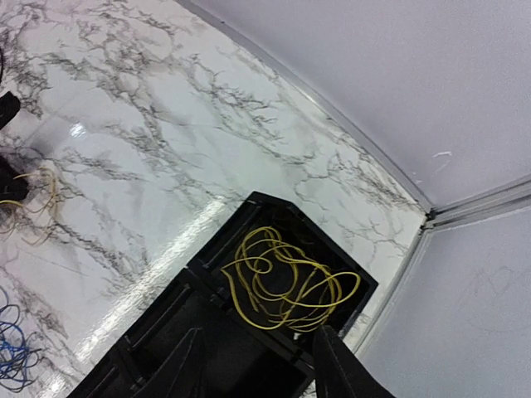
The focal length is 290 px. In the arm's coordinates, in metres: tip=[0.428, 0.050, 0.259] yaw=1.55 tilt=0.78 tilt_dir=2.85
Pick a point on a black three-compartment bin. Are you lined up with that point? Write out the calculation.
Black three-compartment bin: at (251, 361)
Going straight down, the gripper lands at: (214, 303)
Error right in the picture ≈ 0.052 m
Error up in the picture ≈ -0.080 m
Picture right, in the arm's axes = (cos(yaw), sin(yaw)) = (cos(1.55), sin(1.55)) = (0.021, 1.000)
Picture up, in the arm's axes = (-sin(yaw), cos(yaw)) = (-1.000, 0.021)
Move = error right × picture right + error up × picture up = 0.052 × (0.021, 1.000) + (-0.080) × (-1.000, 0.021) = (0.081, 0.050) m
New position = tip + move = (0.428, 0.050) + (0.081, 0.050) = (0.509, 0.100) m
Distance to move = √(0.081² + 0.050²) = 0.095 m
Lined up (within 0.02 m)? 0.095 ≥ 0.02, so no
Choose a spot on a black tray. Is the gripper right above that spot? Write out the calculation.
Black tray: at (262, 211)
Going straight down, the gripper lands at: (214, 303)
Error right in the picture ≈ 0.058 m
Error up in the picture ≈ 0.102 m
Picture right, in the arm's axes = (cos(yaw), sin(yaw)) = (cos(1.55), sin(1.55)) = (0.021, 1.000)
Picture up, in the arm's axes = (-sin(yaw), cos(yaw)) = (-1.000, 0.021)
Move = error right × picture right + error up × picture up = 0.058 × (0.021, 1.000) + 0.102 × (-1.000, 0.021) = (-0.101, 0.060) m
New position = tip + move = (0.428, 0.050) + (-0.101, 0.060) = (0.327, 0.110) m
Distance to move = √((-0.101)² + 0.060²) = 0.117 m
Lined up (within 0.02 m)? 0.117 ≥ 0.02, so no
